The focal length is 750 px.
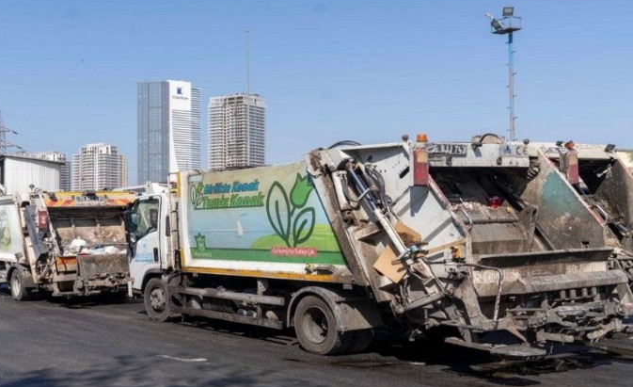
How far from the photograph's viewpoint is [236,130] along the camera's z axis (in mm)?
16094

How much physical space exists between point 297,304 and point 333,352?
88 centimetres

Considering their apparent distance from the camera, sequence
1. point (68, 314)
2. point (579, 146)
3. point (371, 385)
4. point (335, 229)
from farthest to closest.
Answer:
point (68, 314), point (579, 146), point (335, 229), point (371, 385)

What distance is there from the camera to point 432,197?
8280 millimetres

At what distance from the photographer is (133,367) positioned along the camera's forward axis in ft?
28.3

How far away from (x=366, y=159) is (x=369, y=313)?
1892 millimetres

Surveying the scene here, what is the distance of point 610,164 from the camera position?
11030mm

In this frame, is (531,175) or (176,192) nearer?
(531,175)

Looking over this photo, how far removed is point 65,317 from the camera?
1375 cm

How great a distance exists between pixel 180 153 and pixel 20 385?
8.46m

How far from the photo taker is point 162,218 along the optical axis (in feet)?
40.6

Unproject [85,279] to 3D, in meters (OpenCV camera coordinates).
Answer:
(-4.73, 1.75, 15.13)

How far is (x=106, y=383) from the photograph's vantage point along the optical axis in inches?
306

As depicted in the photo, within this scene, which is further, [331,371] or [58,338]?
[58,338]

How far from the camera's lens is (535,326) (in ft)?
25.6

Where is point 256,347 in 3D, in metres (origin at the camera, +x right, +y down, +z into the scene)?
(-0.82, 2.09, 10.08)

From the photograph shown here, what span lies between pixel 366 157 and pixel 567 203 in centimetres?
264

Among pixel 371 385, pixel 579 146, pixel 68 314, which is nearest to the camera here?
pixel 371 385

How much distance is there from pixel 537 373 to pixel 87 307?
405 inches

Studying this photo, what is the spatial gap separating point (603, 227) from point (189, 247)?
243 inches

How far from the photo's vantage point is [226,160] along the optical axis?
14.0 meters

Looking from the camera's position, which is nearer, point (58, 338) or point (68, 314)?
point (58, 338)

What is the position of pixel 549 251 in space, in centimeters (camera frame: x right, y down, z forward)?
(256, 64, 826)
